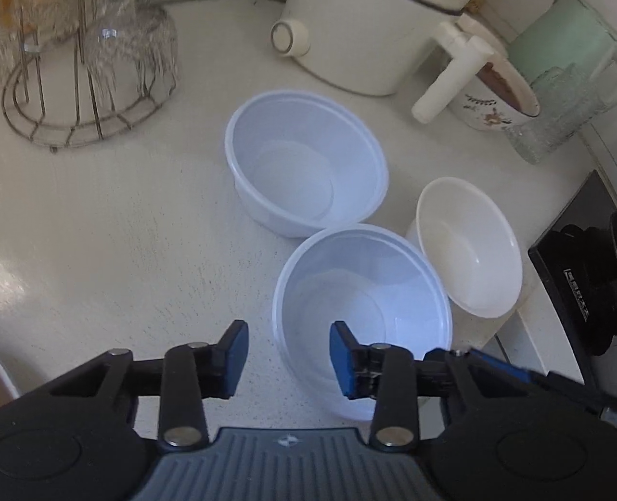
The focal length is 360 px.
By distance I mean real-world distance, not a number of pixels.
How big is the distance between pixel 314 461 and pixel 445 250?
0.29 metres

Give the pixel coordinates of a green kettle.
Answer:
(570, 49)

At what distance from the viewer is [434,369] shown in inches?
3.73

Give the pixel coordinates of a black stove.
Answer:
[603, 271]

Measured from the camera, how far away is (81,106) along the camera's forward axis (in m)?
0.24

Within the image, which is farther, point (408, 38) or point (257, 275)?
point (408, 38)

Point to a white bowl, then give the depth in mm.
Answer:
(469, 247), 315 mm

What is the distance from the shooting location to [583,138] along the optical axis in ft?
2.04

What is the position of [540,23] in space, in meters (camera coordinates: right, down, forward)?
(0.395, -0.374, 0.418)

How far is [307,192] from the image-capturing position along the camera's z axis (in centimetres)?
28.1

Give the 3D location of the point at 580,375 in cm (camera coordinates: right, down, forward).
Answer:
(33.9, 15.5, 33.2)

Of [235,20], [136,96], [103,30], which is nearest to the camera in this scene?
[103,30]

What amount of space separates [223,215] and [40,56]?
0.25 metres

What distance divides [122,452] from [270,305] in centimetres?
18.6

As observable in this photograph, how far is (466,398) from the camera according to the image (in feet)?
0.24

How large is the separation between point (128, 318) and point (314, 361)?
12.0 cm

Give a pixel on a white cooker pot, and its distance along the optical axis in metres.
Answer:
(363,25), 0.273 metres

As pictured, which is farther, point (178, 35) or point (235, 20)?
point (235, 20)

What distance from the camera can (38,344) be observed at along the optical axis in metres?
0.17

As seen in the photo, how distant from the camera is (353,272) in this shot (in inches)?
9.73

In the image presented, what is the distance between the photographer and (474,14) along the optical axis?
685 mm
